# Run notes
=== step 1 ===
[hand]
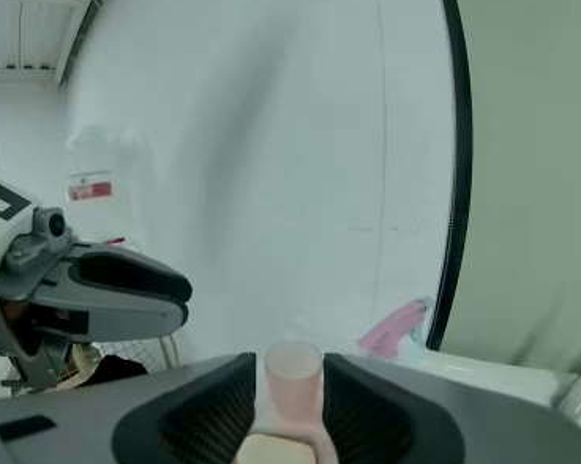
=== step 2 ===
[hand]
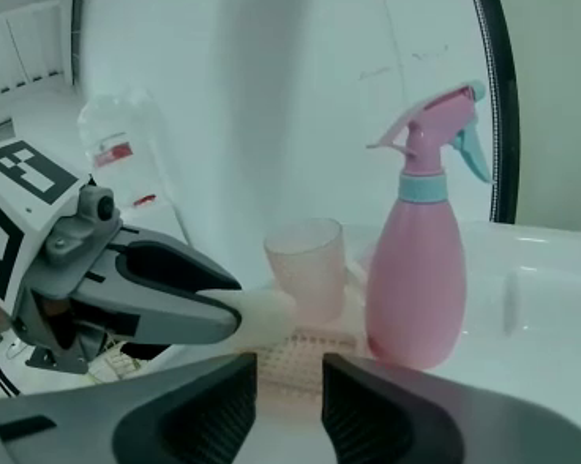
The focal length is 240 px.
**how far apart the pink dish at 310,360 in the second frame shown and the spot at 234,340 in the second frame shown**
Roughly 7.6 cm

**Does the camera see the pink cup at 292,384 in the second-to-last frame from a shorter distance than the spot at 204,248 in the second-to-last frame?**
Yep

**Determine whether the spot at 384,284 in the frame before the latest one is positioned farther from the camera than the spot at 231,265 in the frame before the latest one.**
Nope

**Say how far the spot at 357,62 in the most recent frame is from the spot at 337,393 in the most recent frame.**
Roughly 34.5 cm

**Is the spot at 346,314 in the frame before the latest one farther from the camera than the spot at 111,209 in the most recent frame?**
Yep

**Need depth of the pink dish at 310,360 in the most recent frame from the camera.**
Roughly 19.3 cm

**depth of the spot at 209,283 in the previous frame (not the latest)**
Roughly 69.8 cm

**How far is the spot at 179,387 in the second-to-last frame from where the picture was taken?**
Roughly 6.6 cm

